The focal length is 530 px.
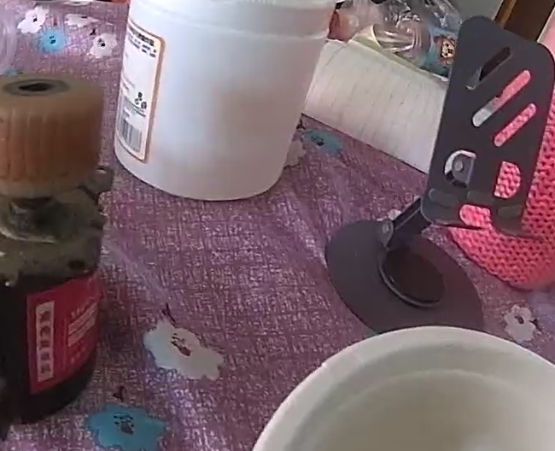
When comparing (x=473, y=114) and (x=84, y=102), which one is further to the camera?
(x=473, y=114)

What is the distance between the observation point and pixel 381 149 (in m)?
0.333

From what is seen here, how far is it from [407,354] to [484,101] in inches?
4.28

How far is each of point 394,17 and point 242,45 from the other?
0.908m

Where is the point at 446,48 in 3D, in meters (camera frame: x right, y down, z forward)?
(0.332, -0.365, 0.967)

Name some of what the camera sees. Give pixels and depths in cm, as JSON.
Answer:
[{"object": "black phone stand", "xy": [463, 171], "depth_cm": 19.6}, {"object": "white plastic tub", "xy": [216, 68], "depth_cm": 19.8}]

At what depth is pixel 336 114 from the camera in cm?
33.8

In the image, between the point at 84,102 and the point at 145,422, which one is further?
the point at 145,422

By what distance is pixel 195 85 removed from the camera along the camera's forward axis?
20.2cm

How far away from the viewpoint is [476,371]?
145 millimetres

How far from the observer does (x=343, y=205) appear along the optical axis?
0.269 metres

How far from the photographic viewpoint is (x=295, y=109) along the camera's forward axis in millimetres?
234

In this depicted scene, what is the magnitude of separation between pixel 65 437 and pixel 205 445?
4.2 centimetres

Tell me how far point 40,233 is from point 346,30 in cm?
101.2

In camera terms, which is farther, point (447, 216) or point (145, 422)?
point (447, 216)

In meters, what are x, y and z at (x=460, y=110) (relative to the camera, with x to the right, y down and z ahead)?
(0.068, -0.046, 0.187)

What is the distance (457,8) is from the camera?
1.506m

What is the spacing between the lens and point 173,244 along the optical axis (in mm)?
211
